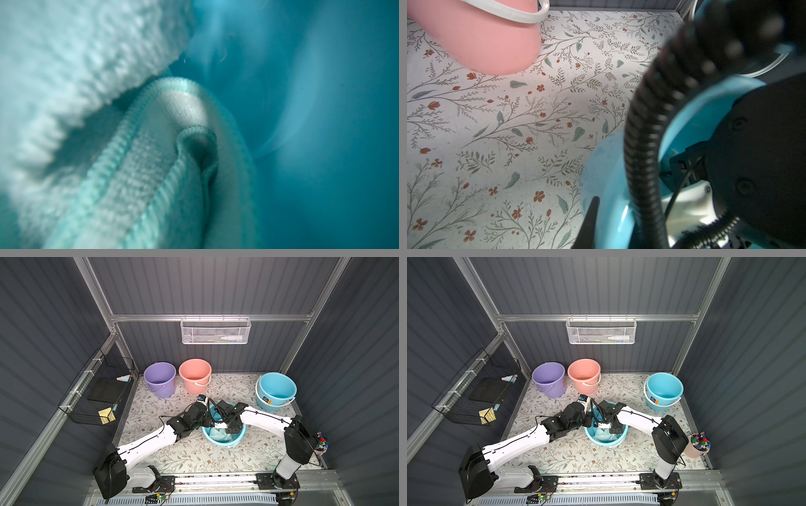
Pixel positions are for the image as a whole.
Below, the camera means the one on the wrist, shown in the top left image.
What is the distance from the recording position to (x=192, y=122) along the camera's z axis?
0.08 m

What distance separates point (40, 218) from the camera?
0.05 meters

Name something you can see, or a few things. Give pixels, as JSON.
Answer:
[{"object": "blurred blue inner wall", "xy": [323, 129]}, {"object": "cloth", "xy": [129, 172]}]

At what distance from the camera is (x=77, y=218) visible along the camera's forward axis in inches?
2.08

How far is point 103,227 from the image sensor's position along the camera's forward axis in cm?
5.4

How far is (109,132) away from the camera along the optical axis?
0.06m

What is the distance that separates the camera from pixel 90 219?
0.05m

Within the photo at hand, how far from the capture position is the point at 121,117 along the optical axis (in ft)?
0.20

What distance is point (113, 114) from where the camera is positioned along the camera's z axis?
0.198 feet
